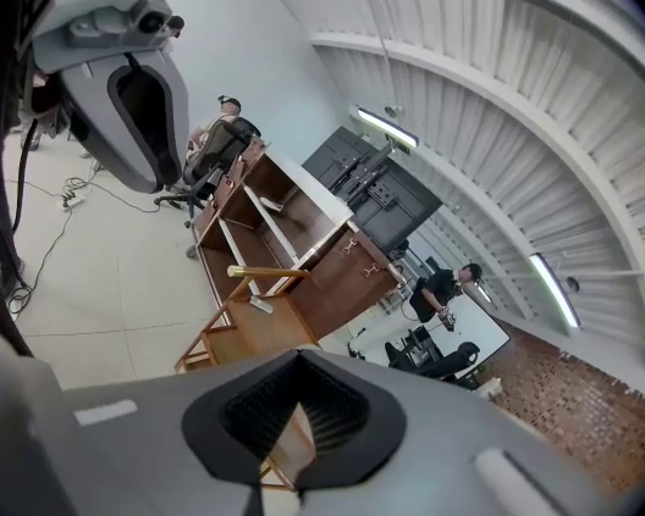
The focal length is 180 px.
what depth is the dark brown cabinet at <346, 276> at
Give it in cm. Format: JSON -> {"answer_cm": 73.1}
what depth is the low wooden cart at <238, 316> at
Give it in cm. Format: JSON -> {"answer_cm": 49.1}
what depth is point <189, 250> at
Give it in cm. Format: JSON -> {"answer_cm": 123.7}
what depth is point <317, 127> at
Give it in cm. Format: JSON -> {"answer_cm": 319.8}
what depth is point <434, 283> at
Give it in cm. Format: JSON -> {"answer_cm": 185.5}
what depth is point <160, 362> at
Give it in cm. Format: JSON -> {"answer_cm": 63.6}
